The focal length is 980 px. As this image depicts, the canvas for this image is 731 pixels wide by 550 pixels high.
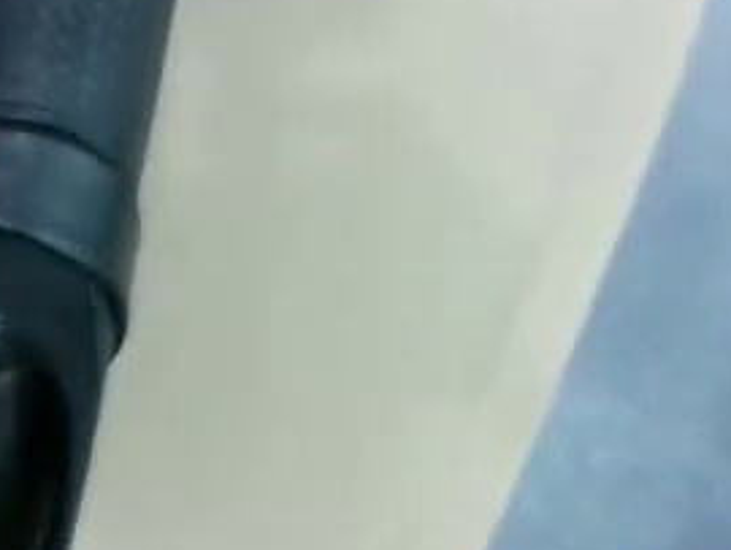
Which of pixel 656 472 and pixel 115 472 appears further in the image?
pixel 656 472

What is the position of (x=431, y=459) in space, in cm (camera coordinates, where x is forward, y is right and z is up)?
(32.6, 2.3, -6.1)

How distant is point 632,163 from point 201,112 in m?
0.150

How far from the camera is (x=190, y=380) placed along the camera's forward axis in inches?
11.25

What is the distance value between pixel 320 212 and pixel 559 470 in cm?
128.8

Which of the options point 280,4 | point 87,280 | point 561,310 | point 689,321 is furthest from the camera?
point 689,321

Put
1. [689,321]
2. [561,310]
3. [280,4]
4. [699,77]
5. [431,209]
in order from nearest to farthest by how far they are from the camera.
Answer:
[280,4]
[431,209]
[561,310]
[699,77]
[689,321]

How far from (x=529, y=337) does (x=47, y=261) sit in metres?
0.195

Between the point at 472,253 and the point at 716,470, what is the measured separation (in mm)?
1486

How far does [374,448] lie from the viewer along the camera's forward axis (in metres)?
0.316

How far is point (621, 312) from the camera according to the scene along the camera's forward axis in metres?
1.463

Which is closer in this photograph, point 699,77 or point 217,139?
point 217,139

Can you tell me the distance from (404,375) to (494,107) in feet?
0.293

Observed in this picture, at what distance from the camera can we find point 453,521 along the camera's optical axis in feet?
1.106

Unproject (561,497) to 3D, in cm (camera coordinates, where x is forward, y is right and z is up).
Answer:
(151.2, 31.5, -34.8)

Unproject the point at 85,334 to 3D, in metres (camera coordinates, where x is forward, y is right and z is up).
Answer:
(0.181, -0.053, -0.011)

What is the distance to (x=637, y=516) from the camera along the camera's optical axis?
1.587m

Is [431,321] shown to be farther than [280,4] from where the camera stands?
Yes

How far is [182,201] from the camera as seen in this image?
0.891 ft

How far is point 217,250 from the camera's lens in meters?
0.279

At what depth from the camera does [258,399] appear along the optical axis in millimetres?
296

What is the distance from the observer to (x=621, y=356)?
1.485 m

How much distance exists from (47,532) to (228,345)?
106mm
